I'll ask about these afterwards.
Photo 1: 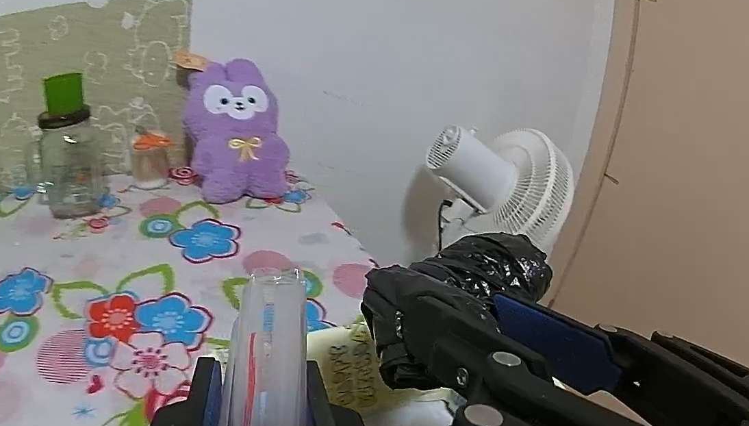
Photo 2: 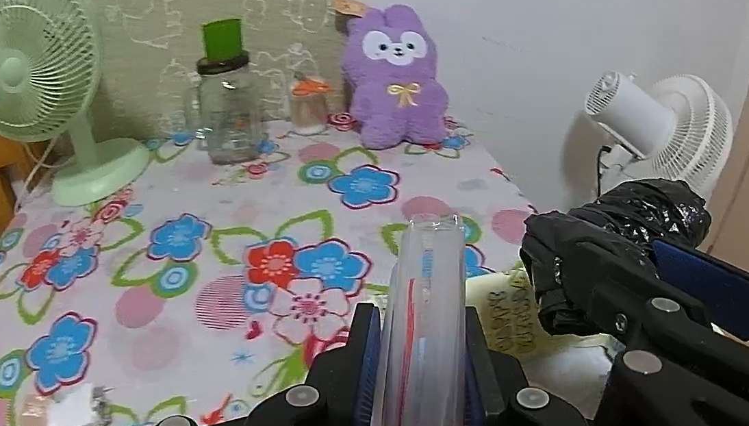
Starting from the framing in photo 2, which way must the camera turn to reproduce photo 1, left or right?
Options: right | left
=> right
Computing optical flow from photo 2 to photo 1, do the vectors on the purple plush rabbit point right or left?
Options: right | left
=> left
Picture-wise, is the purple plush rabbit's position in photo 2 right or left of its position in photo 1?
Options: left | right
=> right
